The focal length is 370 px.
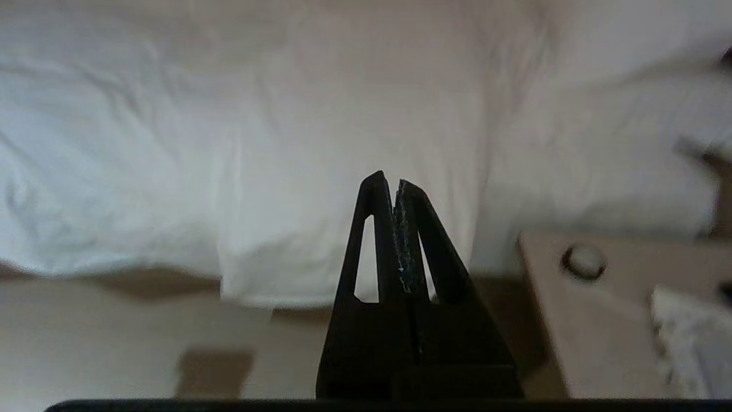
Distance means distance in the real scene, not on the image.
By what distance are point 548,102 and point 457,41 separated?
18.6 cm

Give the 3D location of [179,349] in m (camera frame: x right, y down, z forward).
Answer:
(-0.436, 0.331, 0.860)

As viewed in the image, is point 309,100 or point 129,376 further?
point 129,376

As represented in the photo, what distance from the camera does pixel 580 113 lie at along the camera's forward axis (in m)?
0.614

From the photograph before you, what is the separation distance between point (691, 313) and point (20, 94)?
100.6cm

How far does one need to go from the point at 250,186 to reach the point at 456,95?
0.331 meters

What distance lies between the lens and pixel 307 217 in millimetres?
495

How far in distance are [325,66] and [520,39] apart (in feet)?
1.315

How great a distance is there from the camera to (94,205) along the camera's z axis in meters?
0.536

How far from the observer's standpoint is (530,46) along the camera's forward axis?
0.675 metres

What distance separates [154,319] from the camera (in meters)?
0.896

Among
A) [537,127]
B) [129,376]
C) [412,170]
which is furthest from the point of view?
[129,376]

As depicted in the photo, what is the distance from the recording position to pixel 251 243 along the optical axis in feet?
1.704

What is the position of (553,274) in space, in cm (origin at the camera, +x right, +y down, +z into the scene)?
(27.8, 9.8, 54.2)

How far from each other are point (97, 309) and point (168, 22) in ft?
2.274

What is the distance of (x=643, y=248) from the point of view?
0.582 metres

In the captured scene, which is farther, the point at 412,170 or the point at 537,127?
the point at 537,127

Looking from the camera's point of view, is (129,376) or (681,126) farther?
(129,376)

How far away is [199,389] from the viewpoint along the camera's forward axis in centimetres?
81.7

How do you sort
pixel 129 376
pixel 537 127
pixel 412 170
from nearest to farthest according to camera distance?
pixel 412 170, pixel 537 127, pixel 129 376

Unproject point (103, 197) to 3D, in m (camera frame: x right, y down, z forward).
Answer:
(-0.381, -0.016, 0.533)

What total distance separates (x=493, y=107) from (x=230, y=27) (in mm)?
530

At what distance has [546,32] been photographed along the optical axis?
2.206 feet
